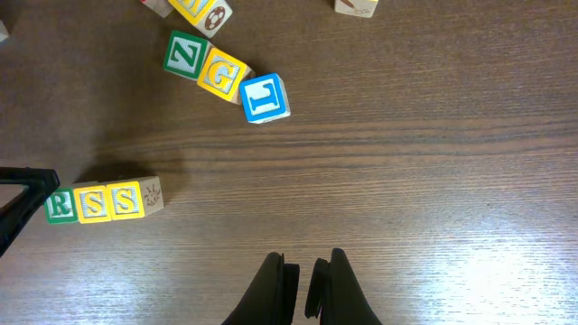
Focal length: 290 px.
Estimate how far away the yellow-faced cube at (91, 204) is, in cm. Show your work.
Real size: about 3.0 cm
Edge pixels: (89, 187), (95, 222)
Apparent size = sqrt((95 - 89)^2 + (222 - 187)^2) = 36 px
Depth = focal length * real size / apparent size = 290 * 3.0 / 36 = 24.2 cm
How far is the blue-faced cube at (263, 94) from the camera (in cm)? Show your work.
Real size: about 3.3 cm
Edge pixels: (259, 76), (269, 120)
Apparent size = sqrt((269 - 259)^2 + (120 - 76)^2) = 45 px
Depth = focal length * real size / apparent size = 290 * 3.3 / 45 = 21.3 cm
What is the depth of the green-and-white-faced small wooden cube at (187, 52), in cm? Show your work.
Real size: about 3.1 cm
Edge pixels: (180, 75), (193, 36)
Apparent size = sqrt((193 - 180)^2 + (75 - 36)^2) = 41 px
Depth = focal length * real size / apparent size = 290 * 3.1 / 41 = 21.9 cm
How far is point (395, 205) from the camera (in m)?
0.243
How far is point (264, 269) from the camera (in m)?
0.079
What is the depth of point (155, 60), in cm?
25.6
